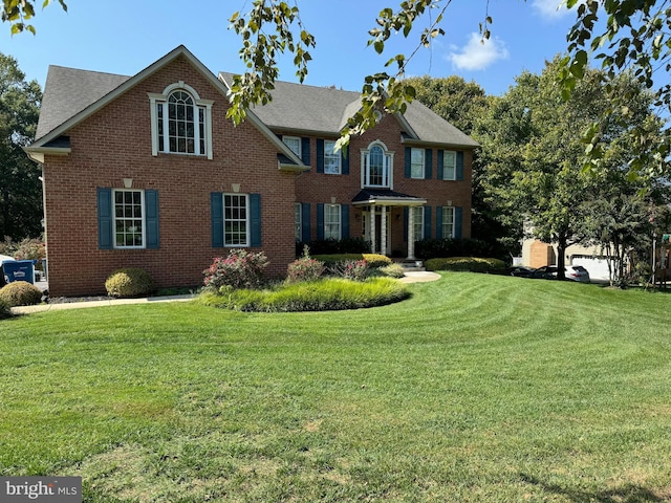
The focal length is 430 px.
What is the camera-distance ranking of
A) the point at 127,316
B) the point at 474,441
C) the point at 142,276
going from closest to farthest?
the point at 474,441
the point at 127,316
the point at 142,276

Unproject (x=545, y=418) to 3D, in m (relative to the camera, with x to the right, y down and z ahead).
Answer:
(2.22, 1.76, 4.50)

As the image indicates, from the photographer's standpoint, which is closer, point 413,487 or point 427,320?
point 413,487

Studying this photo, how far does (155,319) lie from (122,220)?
576 cm

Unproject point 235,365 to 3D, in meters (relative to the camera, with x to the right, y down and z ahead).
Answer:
(-1.39, 1.58, 5.93)

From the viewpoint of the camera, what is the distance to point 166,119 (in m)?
13.2

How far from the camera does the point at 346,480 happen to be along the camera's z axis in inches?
125

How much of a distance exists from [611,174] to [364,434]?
54.2ft

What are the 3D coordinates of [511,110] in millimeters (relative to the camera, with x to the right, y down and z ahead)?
(9594, -7704, 23281)

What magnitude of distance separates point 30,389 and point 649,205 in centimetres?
1912

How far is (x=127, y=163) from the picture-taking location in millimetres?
12719

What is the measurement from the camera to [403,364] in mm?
6320

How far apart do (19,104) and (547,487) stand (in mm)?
39072

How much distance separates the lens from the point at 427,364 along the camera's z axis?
636cm

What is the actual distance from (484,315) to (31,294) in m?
11.4

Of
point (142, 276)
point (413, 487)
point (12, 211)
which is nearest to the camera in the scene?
point (413, 487)

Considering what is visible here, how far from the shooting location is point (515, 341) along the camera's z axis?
8.10 metres

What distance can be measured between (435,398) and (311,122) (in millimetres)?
17052

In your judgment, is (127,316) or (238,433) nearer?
(238,433)

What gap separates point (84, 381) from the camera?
5.11m

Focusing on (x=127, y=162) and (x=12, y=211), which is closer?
(x=127, y=162)

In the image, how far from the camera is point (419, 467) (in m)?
3.38

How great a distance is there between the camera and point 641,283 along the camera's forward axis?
17453 millimetres
